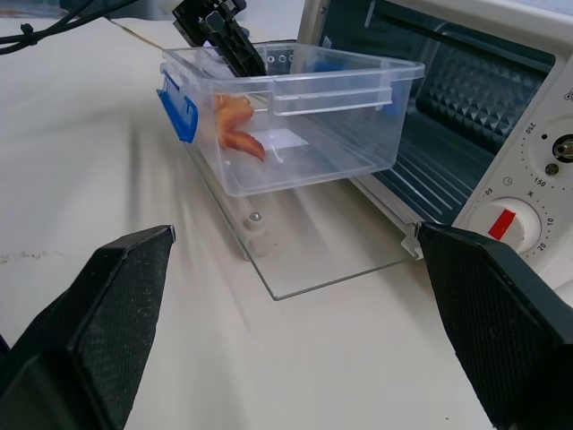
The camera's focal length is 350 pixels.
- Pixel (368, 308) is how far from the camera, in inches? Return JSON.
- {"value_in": 10}
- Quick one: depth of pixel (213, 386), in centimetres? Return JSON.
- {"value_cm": 18}
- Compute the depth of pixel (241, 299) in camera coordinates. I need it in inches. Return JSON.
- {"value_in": 9}
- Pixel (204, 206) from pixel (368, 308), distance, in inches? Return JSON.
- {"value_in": 6}
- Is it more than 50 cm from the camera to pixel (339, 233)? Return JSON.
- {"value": false}
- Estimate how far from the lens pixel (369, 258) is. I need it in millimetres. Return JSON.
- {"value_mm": 287}
